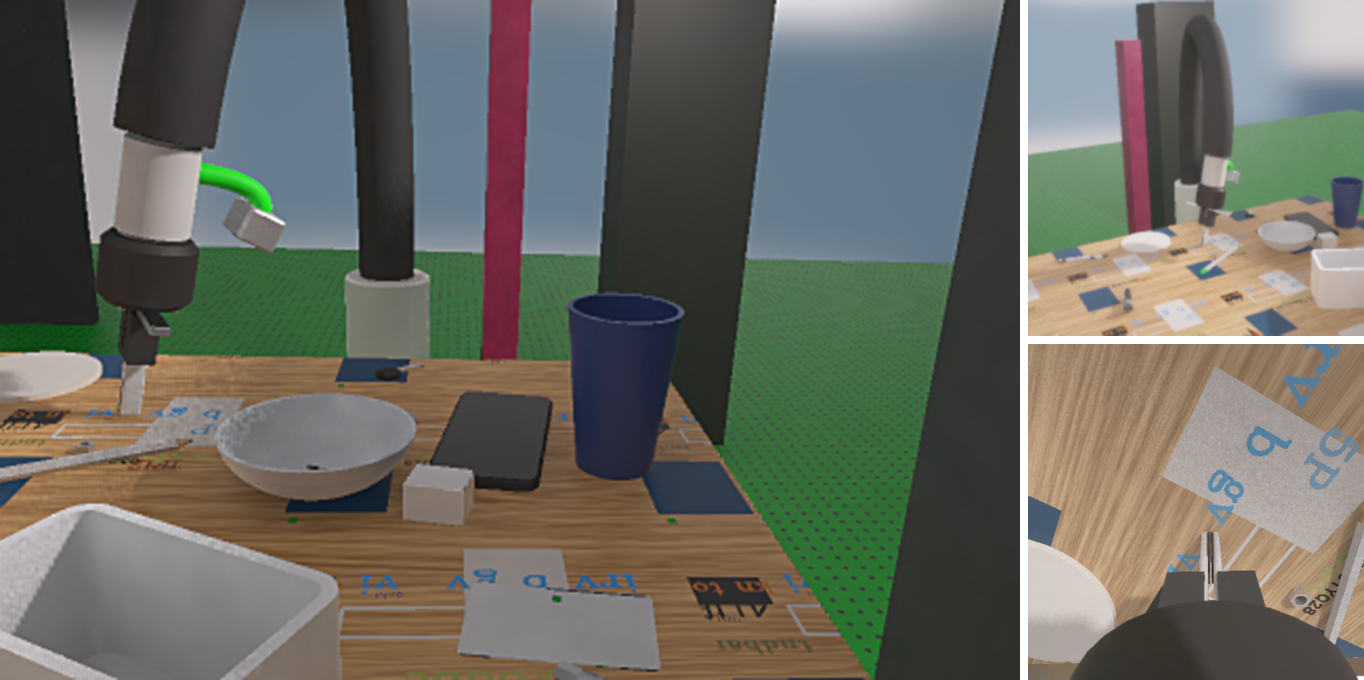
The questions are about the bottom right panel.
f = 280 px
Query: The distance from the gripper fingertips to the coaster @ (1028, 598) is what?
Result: 0.118 meters
